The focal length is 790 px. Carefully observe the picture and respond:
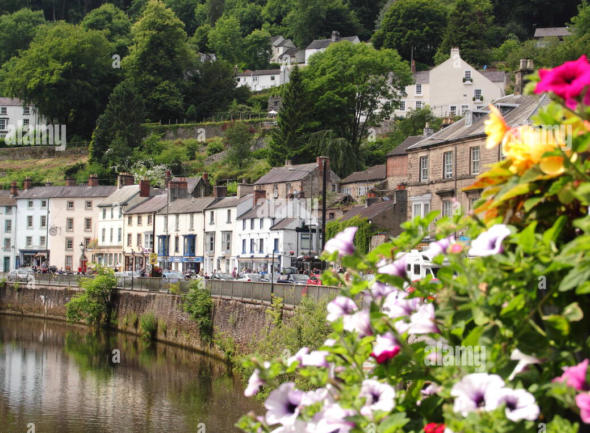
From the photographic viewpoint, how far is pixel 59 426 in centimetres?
2369

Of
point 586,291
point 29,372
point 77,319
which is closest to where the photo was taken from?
point 586,291

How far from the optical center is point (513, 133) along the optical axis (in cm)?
352

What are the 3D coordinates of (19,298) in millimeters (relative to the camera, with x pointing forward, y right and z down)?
(58388, -20551, 6120)

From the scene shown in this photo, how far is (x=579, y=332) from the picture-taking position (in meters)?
2.89

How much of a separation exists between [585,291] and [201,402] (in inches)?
1015

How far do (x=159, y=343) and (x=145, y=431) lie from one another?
60.9ft

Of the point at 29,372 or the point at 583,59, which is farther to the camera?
the point at 29,372

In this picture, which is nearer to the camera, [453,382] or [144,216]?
[453,382]

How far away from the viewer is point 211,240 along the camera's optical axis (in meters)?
66.6

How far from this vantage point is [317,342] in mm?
22410

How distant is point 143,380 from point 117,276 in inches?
829

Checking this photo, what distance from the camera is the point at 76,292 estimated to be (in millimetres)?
54055

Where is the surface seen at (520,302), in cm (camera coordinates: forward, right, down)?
(283, 81, 31)

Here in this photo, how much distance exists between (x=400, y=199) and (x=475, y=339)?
4620 cm

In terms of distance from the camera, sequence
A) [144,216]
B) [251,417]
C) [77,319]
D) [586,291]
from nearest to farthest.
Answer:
1. [586,291]
2. [251,417]
3. [77,319]
4. [144,216]

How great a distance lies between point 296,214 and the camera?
61.0 m

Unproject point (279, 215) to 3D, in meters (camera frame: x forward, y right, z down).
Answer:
(61.14, -1.24, -0.06)

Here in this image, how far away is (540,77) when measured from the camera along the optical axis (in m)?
3.00

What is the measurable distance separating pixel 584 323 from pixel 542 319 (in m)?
0.18

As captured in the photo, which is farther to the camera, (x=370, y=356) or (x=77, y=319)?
(x=77, y=319)

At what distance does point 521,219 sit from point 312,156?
7647cm

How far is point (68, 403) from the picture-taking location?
89.6ft
